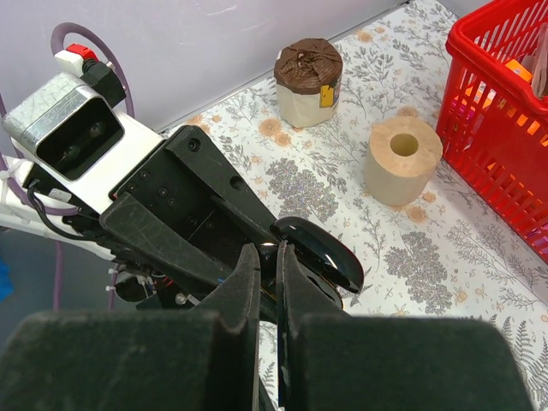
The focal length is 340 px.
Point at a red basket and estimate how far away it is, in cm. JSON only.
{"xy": [495, 143], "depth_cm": 44.5}
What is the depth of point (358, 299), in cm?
52.2
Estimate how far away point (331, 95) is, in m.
0.59
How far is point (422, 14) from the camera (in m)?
0.74
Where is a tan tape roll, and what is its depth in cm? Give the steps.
Pixel: (406, 149)
Endpoints: (378, 201), (419, 119)
Apparent size = √((419 - 378)² + (201 - 119)²) = 92 px
Physical size ≈ 14.3 cm
Distance from the camera = focal length · physical size / apparent size = 340 · 14.3 / 92 = 52.8 cm
